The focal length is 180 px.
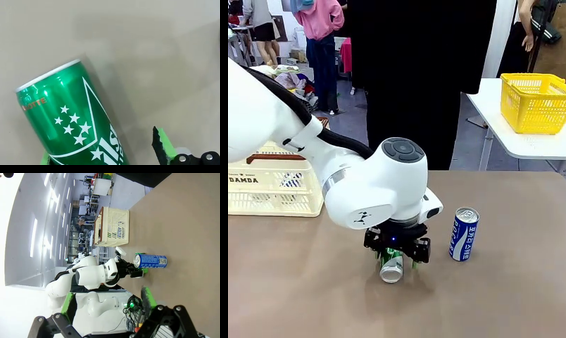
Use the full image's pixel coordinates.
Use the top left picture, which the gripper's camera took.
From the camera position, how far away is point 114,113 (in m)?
0.151

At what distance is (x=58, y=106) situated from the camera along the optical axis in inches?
3.77

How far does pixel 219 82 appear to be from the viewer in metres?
0.150

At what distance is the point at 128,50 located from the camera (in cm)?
14.1

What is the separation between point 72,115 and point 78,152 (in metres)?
0.025

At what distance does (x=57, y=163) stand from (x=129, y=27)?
0.375 ft

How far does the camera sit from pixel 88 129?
0.336 ft

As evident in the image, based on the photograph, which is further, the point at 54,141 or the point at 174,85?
the point at 174,85

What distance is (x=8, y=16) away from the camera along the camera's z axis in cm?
12.9

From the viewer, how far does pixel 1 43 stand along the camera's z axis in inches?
5.25

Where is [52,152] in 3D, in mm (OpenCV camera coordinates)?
(-36, 45, 104)

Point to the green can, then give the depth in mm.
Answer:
(78, 129), 100 mm

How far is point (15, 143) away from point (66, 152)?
0.290ft

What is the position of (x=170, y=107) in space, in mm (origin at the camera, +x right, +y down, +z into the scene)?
(54, 22, 153)

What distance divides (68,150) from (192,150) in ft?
0.438

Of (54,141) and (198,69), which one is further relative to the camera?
(198,69)

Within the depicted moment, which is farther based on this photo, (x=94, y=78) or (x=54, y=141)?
(x=94, y=78)

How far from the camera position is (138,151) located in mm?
161
